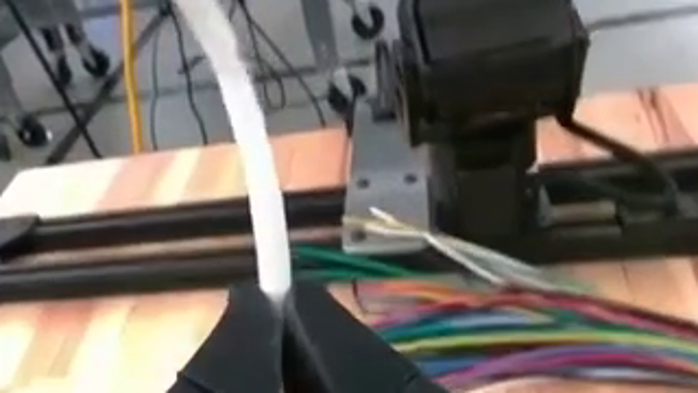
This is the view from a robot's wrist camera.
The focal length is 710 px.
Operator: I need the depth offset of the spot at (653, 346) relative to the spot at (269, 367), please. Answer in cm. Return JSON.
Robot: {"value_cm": 26}
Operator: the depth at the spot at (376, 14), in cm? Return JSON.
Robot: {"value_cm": 257}
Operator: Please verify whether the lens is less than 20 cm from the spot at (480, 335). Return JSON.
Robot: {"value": false}
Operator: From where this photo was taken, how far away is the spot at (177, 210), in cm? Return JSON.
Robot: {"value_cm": 49}
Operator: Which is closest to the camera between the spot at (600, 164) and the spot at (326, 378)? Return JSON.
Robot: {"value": "spot at (326, 378)"}
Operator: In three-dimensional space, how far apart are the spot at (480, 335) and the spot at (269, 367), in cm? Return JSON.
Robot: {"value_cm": 30}
